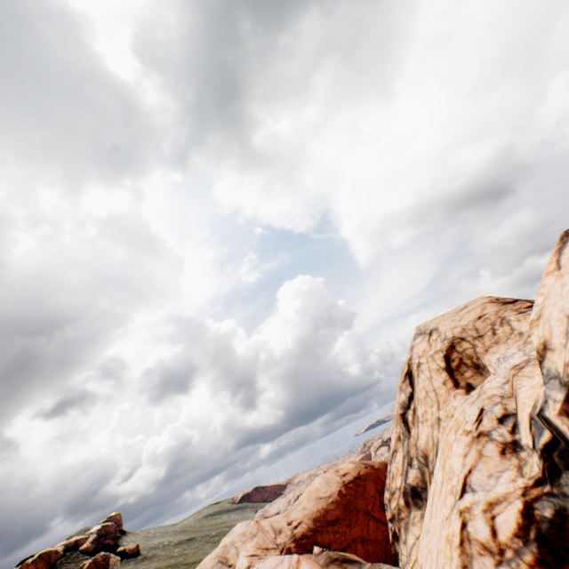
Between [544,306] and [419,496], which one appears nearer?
[544,306]

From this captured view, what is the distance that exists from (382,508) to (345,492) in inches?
106

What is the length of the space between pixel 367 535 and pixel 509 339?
56.1ft

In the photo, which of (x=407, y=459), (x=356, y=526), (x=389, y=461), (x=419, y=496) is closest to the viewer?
(x=419, y=496)

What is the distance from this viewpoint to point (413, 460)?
48.8 ft

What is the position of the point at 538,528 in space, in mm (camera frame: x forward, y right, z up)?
(6602, 5890, -5663)

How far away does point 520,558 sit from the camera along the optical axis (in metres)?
6.55

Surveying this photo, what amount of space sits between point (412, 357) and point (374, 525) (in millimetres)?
12658

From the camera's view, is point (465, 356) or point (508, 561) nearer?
point (508, 561)

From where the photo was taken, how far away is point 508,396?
9773 millimetres

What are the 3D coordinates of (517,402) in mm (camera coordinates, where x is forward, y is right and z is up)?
(9062, 7434, -3752)

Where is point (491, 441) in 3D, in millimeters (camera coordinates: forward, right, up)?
(9062, 6584, -4999)

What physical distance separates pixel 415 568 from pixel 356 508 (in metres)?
8.19

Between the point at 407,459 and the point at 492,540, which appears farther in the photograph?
the point at 407,459

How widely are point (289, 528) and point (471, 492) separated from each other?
17657 mm

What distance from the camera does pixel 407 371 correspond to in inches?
685

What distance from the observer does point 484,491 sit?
26.5 feet

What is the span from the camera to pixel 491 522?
727 cm

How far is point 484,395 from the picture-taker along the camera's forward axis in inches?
419

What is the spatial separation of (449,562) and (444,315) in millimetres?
11535

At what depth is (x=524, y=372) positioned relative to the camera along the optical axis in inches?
370

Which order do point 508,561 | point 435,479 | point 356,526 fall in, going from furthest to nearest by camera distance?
point 356,526, point 435,479, point 508,561

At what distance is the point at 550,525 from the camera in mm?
6508
